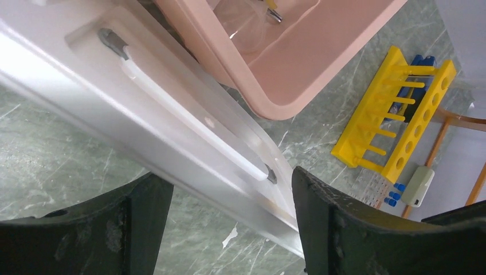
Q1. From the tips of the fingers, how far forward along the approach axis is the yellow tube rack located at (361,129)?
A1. Still 23.0 centimeters.

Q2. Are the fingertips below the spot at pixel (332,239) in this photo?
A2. No.

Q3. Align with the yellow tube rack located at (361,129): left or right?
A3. right

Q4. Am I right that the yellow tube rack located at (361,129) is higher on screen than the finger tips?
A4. Yes.

